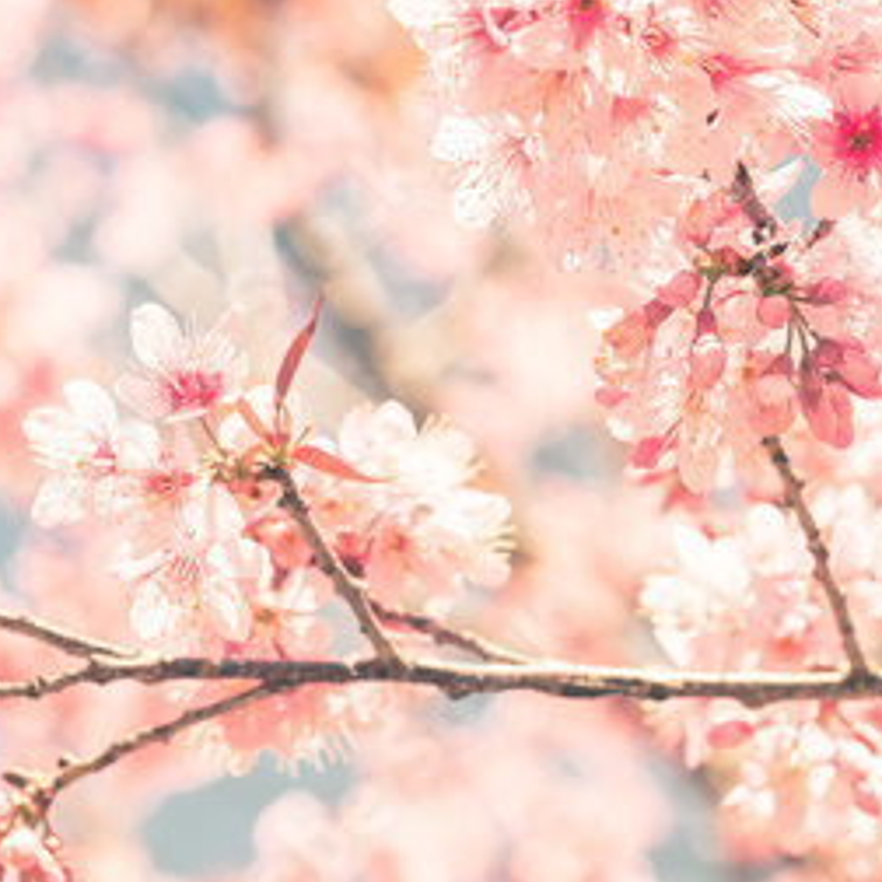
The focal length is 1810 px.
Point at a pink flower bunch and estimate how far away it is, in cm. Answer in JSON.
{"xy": [232, 498], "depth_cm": 33.2}
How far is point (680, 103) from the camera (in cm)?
29.7
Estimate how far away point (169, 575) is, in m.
0.34
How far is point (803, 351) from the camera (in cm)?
32.2
